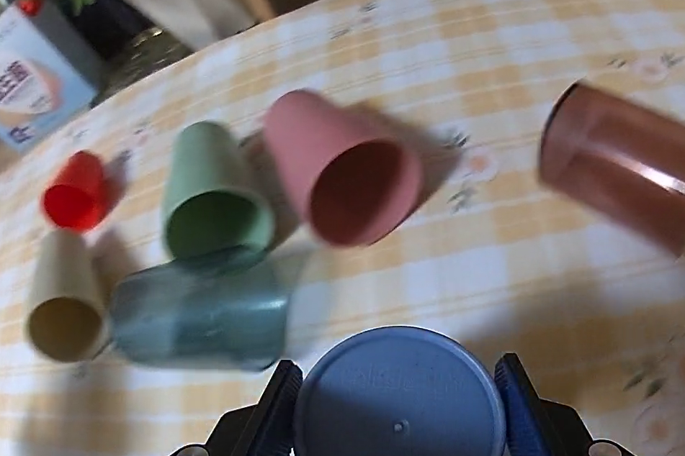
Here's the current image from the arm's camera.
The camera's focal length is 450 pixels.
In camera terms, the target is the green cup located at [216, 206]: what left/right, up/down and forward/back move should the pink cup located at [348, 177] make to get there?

left 0.098 metres / down 0.015 metres / forward 0.016 metres

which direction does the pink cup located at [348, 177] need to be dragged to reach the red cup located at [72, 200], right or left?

left

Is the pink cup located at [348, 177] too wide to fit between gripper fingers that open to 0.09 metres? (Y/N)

N

